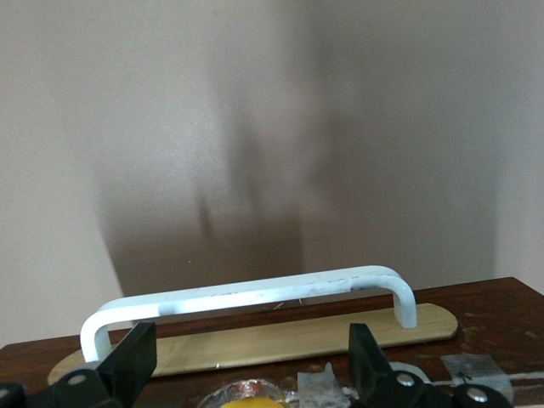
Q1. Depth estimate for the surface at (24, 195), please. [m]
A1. Somewhere near 0.29 m.

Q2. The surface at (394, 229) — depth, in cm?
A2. 30 cm from the camera.

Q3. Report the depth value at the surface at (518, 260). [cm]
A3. The camera is 31 cm from the surface at (518, 260).

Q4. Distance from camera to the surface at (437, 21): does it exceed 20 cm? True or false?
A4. True

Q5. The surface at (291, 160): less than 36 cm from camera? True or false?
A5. True

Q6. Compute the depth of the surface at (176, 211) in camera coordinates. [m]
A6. The depth is 0.29 m.

